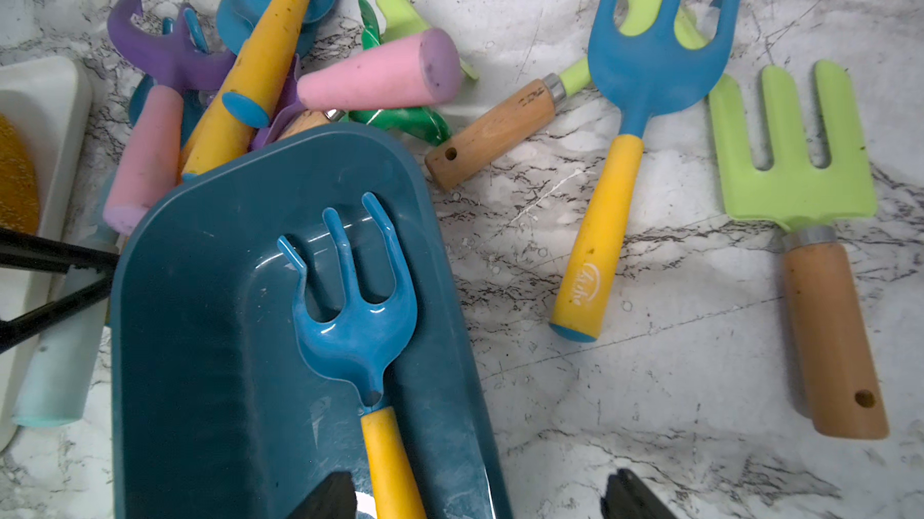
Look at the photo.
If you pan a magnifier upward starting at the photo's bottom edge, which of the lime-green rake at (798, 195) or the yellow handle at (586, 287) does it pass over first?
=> The yellow handle
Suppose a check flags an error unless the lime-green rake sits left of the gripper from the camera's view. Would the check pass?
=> No
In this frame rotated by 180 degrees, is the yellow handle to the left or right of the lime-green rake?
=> Right
